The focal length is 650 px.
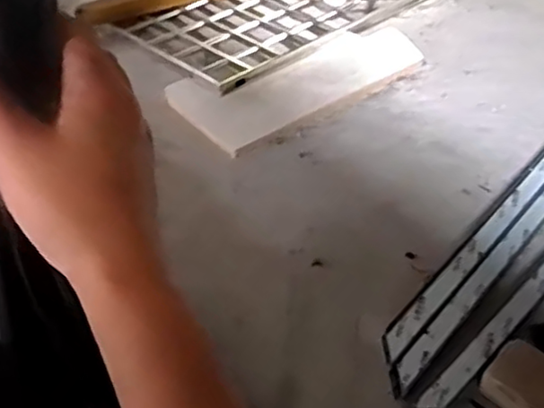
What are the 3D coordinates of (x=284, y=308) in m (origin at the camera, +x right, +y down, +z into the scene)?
(0.016, 0.137, 0.855)

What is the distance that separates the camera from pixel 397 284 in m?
0.89

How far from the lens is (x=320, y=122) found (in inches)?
46.37

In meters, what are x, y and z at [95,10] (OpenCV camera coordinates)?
(-0.381, -0.419, 1.426)

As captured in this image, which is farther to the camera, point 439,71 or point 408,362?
point 439,71

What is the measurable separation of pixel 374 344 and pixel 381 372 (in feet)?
0.14

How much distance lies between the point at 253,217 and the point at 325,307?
0.730 ft

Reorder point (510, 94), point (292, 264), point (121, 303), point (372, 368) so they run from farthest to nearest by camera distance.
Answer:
1. point (510, 94)
2. point (292, 264)
3. point (372, 368)
4. point (121, 303)

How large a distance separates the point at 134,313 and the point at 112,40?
48.16 inches

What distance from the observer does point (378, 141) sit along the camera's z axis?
114.3 centimetres

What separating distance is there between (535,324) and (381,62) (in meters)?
0.66

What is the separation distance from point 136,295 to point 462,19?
140.1 cm

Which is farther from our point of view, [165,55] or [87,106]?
[165,55]

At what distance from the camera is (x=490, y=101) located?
4.061ft

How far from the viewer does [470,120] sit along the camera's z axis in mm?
1191

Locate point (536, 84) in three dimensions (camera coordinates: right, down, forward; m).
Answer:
(0.529, -0.239, 1.289)

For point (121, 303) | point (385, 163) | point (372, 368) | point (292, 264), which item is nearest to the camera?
point (121, 303)

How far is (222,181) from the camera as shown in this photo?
106.6cm

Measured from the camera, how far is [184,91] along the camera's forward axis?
1.24m

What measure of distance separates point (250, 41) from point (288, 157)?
1.207 feet

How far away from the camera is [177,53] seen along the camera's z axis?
1.34m

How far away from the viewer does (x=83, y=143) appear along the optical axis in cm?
27.6

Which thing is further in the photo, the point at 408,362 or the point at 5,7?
the point at 408,362
